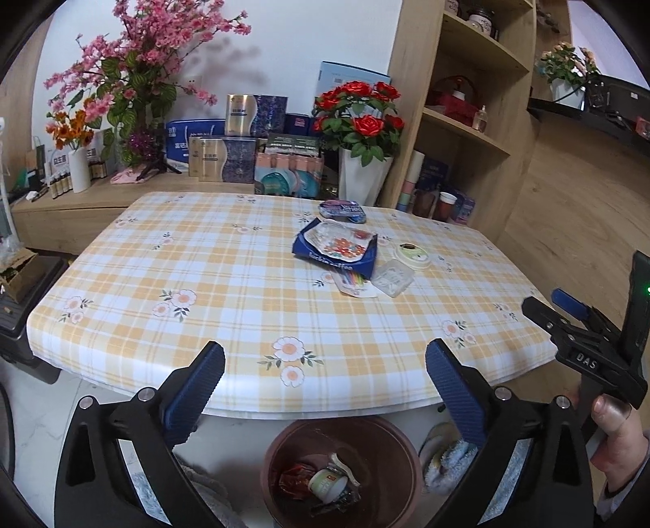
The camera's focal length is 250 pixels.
Please tell me the depth of the point at (x=285, y=188) as seen from the camera. Reply in plain English. Answer: Measured from the camera, the point at (x=285, y=188) is 0.707m away.
How far from the camera would you say the point at (x=179, y=204) is? Reply in plain English. Answer: The point at (x=179, y=204) sits 0.566m from the camera.
How far away from the viewer does the point at (x=361, y=266) sit? Reply in plain English. Answer: The image puts the point at (x=361, y=266) at a depth of 0.413m.
In this picture, how far from the camera is the point at (x=300, y=67)? Reply in plain English. Answer: From the look of it, the point at (x=300, y=67) is 0.753m from the camera.
Depth order question: does the point at (x=406, y=165) come after the point at (x=456, y=176) going away from the camera? Answer: nope
depth of the point at (x=387, y=136)
Reply in plain English. Answer: In this image, the depth of the point at (x=387, y=136) is roughly 0.644m.
